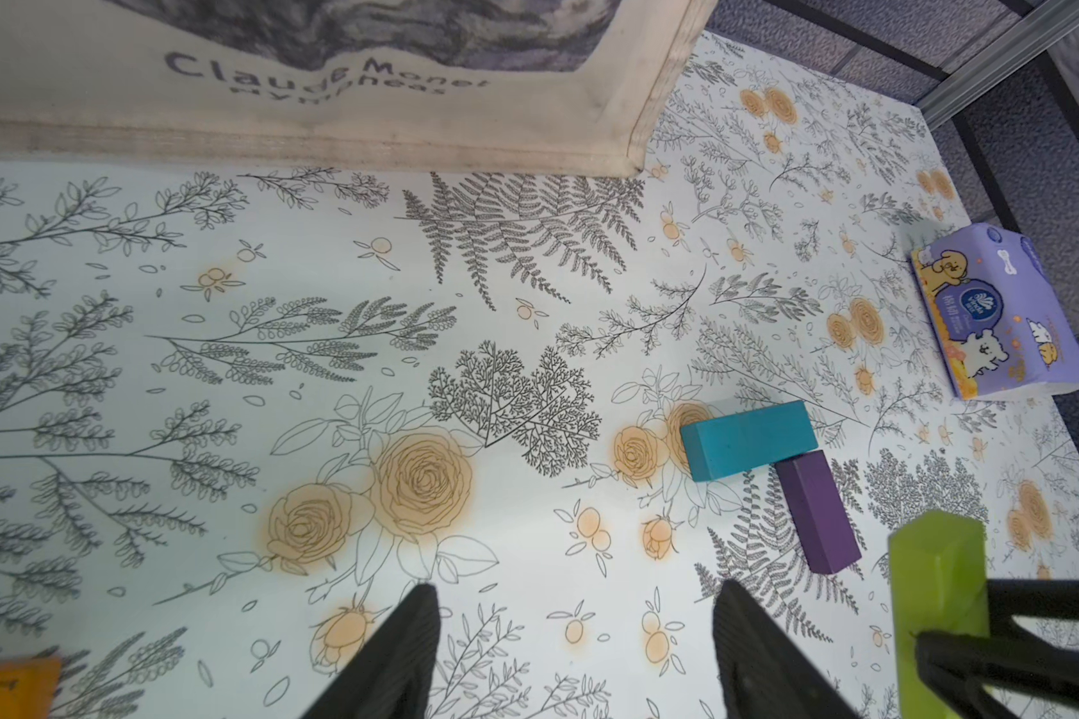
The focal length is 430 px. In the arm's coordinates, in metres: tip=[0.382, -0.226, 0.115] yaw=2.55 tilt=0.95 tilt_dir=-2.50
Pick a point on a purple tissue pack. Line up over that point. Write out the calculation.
Purple tissue pack: at (1006, 337)
Going straight down, the gripper lands at: (469, 582)
Error right in the image ~ 0.402 m
Error up in the image ~ 0.159 m
Image right, in the arm's axes = (cos(yaw), sin(yaw)) = (cos(2.55), sin(2.55)) = (-0.830, 0.558)
Image up, in the arm's axes = (-sin(yaw), cos(yaw)) = (-0.558, -0.830)
Move = error right * image right + error up * image up = 0.402 * (-0.830, 0.558) + 0.159 * (-0.558, -0.830) = (-0.422, 0.092) m
New position = tip + move = (0.382, -0.226) + (-0.422, 0.092) = (-0.040, -0.134) m
Length of the move = sqrt((-0.422)**2 + 0.092**2) = 0.432 m
Lined up before moving (within 0.02 m)? 0.432 >= 0.02, so no
